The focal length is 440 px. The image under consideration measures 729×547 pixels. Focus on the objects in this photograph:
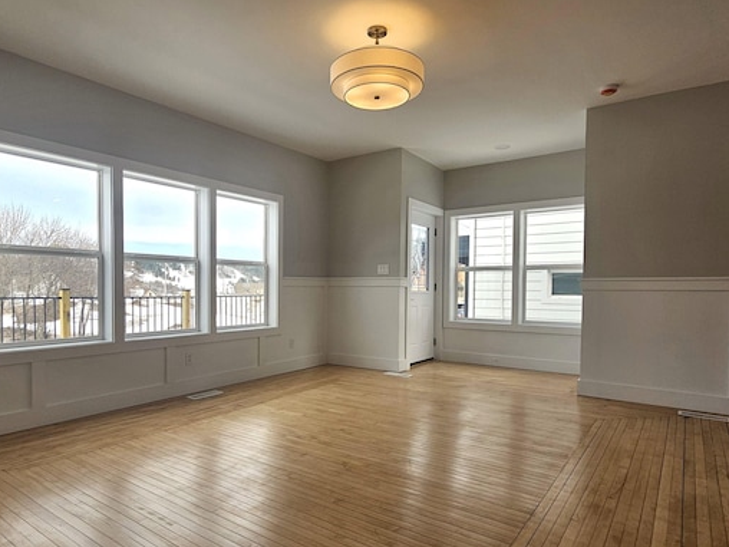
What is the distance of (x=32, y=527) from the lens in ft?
6.33

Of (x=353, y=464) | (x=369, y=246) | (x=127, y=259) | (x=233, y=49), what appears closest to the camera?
(x=353, y=464)

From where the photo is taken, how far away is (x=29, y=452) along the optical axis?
9.21ft

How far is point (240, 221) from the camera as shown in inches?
208

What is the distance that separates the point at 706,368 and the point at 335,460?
349cm

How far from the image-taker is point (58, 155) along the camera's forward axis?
11.7 ft

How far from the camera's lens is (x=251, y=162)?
5268 millimetres

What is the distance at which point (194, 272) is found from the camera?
4702 mm

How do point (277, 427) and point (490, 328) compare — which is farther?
point (490, 328)

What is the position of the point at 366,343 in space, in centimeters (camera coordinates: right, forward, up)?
(2, 595, -97)

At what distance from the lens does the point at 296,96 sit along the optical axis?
4169 millimetres

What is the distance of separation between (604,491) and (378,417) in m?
1.79

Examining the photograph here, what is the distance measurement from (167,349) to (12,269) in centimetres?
145

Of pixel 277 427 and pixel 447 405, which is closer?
pixel 277 427

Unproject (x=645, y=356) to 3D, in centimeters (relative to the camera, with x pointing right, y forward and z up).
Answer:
(268, 426, -81)

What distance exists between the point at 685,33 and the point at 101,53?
4.18 meters

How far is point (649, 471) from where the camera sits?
2668 millimetres

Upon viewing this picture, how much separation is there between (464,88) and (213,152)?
267 centimetres

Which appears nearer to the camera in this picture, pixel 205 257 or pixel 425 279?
pixel 205 257

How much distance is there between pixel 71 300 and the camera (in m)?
3.68

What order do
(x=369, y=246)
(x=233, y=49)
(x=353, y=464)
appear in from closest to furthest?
(x=353, y=464) < (x=233, y=49) < (x=369, y=246)

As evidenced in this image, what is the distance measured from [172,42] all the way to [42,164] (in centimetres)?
153

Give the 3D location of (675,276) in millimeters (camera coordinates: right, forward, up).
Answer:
(2856, 4154, -38)
